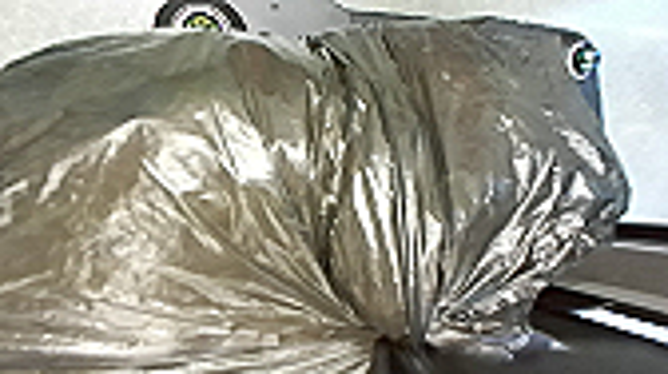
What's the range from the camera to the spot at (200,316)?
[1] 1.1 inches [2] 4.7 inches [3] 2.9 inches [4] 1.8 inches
[2]
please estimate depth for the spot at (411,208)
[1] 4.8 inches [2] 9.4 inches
[1]
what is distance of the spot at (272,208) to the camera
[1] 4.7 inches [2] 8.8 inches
[1]
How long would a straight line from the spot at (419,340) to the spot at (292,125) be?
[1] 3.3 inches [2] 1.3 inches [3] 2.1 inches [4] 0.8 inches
[1]
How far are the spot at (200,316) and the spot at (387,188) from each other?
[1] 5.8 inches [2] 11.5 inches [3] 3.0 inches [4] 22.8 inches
[3]
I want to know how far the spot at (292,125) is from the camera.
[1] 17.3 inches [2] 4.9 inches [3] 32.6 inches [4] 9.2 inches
[2]
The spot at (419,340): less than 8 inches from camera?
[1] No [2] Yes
[2]
